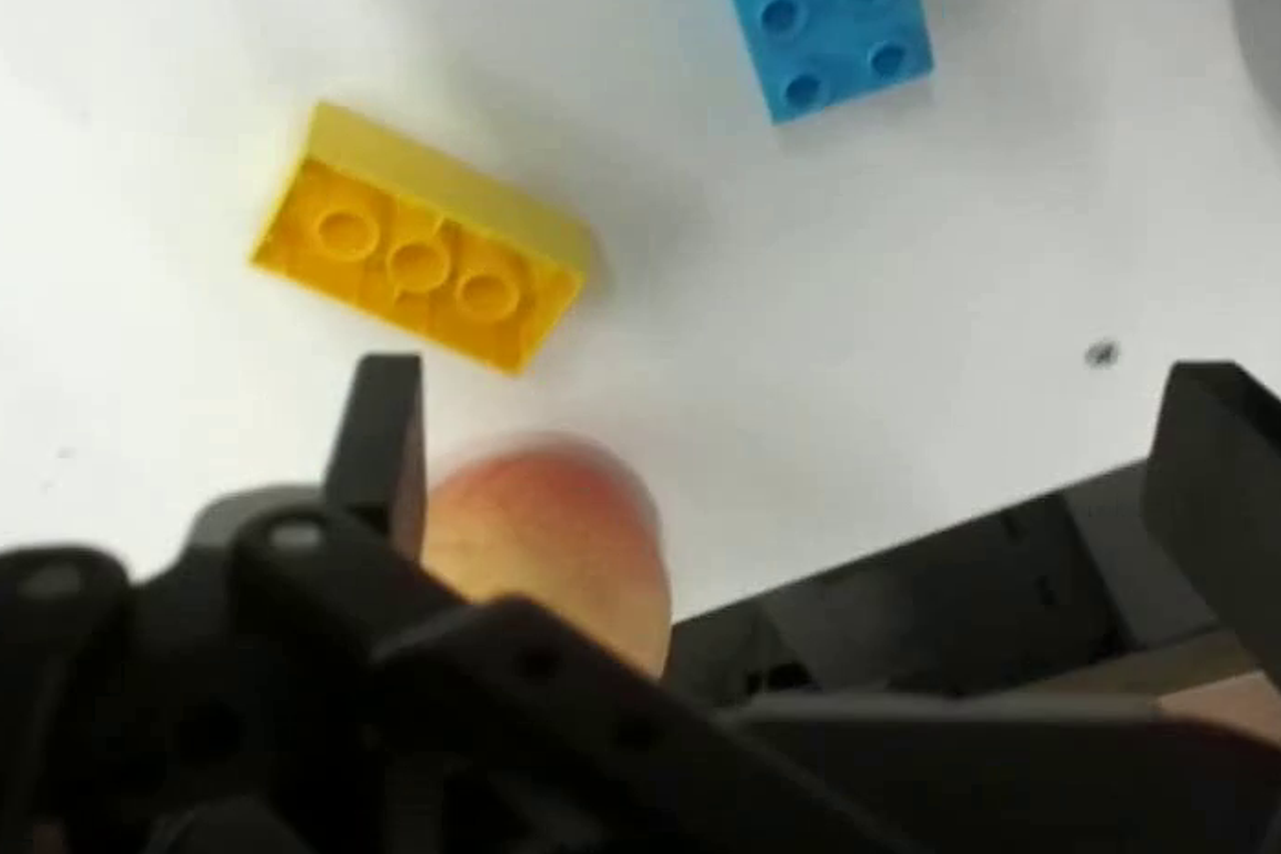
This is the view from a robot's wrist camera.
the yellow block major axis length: 2.6 in
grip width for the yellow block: 1.5 in
